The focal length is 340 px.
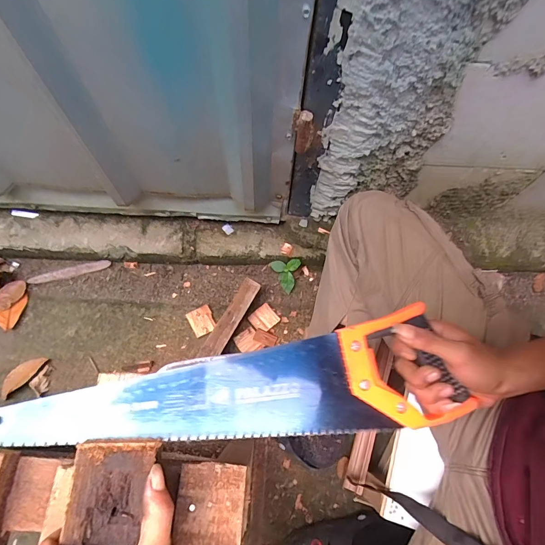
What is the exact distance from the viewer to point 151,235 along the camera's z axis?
803 mm

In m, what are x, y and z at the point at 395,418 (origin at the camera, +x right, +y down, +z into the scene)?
(0.121, 0.144, 0.319)

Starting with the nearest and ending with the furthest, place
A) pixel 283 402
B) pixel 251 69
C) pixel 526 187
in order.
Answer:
1. pixel 283 402
2. pixel 251 69
3. pixel 526 187

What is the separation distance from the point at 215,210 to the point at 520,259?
0.736 metres

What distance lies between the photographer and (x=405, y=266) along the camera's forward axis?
0.512 metres

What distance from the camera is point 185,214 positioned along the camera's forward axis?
775 mm

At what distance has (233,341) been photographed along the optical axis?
29.96 inches

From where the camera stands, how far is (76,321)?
0.778 metres

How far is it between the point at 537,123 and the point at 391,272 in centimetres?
33.8

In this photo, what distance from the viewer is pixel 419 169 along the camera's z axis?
0.637 meters

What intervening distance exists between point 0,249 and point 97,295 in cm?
22.6

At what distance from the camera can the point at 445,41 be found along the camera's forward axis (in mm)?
412

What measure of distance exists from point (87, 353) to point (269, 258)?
0.453 m

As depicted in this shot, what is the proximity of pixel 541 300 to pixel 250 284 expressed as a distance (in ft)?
2.398

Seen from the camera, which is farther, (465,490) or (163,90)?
(163,90)

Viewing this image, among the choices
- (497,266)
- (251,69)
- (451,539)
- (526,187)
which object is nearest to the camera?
(451,539)

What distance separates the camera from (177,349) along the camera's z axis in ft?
2.495

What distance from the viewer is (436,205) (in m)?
0.745

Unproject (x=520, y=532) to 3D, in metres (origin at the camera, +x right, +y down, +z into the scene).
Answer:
(0.247, 0.261, 0.314)

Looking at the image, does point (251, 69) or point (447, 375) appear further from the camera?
point (251, 69)

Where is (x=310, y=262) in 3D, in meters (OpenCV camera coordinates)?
(0.095, -0.022, 0.828)

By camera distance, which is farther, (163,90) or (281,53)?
(163,90)

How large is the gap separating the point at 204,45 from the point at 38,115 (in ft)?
0.850
